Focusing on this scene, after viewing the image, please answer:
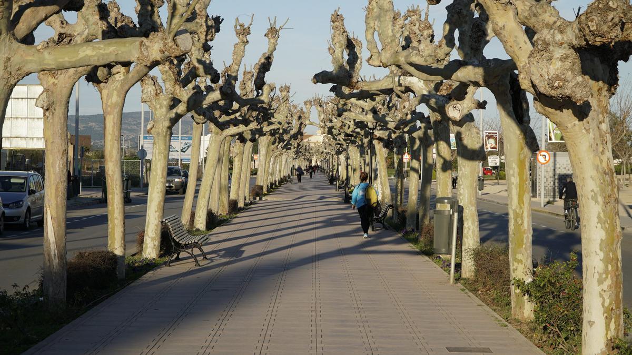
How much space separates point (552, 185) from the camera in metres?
48.2

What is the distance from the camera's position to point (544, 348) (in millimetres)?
8156

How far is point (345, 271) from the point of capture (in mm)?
13977

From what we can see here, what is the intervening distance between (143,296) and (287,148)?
2441 inches

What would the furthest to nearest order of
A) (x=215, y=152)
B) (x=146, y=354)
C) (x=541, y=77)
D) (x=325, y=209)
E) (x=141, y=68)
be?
(x=325, y=209) > (x=215, y=152) > (x=141, y=68) > (x=146, y=354) > (x=541, y=77)

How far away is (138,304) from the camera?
33.8 ft

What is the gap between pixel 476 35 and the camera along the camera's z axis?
11.6 m

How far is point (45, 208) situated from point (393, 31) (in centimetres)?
737

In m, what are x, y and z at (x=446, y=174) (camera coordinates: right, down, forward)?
(2.80, -0.06, 16.38)

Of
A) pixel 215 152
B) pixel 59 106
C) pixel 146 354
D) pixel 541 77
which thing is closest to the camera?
pixel 541 77

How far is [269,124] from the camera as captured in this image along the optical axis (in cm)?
4094

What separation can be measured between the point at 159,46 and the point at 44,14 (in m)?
1.63

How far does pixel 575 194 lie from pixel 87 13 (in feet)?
63.1

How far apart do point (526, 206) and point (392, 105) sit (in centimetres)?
2289

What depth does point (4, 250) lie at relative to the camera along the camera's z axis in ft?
58.1

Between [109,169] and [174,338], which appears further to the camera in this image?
[109,169]

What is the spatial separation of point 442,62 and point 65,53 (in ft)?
27.3

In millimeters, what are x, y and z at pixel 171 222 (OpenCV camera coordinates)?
(-2779, 871, 14656)

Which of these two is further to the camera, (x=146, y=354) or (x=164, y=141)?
(x=164, y=141)

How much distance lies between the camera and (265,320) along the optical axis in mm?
9320

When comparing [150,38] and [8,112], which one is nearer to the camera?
[150,38]

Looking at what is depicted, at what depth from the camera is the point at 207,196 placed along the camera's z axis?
2198 cm

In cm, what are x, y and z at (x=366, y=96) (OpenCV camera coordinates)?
(122, -195, 1831)
